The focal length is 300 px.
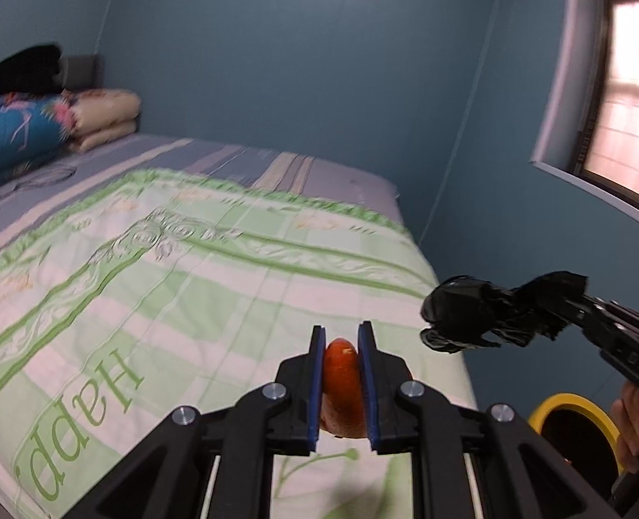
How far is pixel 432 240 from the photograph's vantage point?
1.627 m

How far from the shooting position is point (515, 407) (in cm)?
60.7

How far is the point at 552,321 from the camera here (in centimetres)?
15.1

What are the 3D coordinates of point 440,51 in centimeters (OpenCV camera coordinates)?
(66.1, -118.4, 125.0)

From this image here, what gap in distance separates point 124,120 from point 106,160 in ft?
1.982

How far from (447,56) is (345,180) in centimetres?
98.9

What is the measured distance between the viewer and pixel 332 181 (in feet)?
4.141

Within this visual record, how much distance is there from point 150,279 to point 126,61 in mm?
2049

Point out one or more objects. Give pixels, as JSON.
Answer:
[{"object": "yellow-rimmed trash bin", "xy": [579, 434]}]

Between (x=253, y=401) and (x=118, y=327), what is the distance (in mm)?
391

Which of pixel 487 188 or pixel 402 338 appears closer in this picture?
pixel 402 338

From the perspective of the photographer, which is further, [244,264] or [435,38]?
[435,38]

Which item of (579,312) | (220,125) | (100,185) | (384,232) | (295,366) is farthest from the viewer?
(220,125)

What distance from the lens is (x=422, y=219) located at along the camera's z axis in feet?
5.772

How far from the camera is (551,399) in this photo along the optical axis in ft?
1.017

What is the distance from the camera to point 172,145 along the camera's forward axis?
1.405 metres

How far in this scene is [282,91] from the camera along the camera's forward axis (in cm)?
148.4

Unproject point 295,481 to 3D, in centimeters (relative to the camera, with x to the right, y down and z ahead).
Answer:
(-2.7, 21.7, 22.7)
